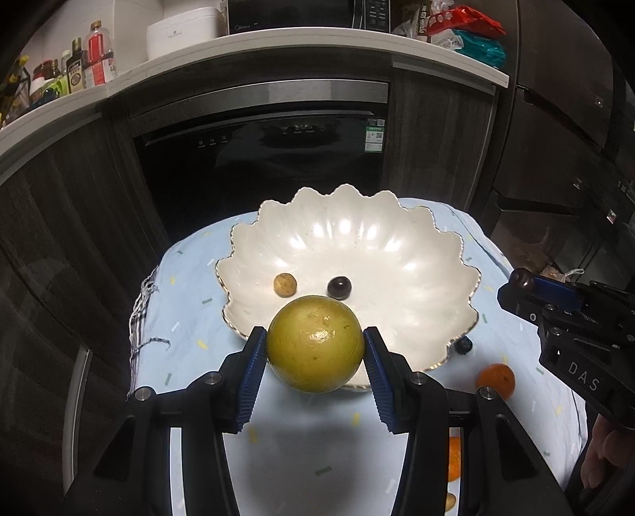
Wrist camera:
est. distance pixel x=523, y=257 to pixel x=428, y=127 (inches) ... 26.2
deeper object, pixel x=455, y=184 vs pixel x=428, y=127 ... pixel x=455, y=184
pixel x=182, y=250 distance from pixel x=147, y=137 (inches) ... 12.6
farther target (pixel x=147, y=137, pixel x=400, y=191) ... pixel x=400, y=191
Euclidean distance pixel x=310, y=65 to pixel x=400, y=191 (inches) ... 15.5
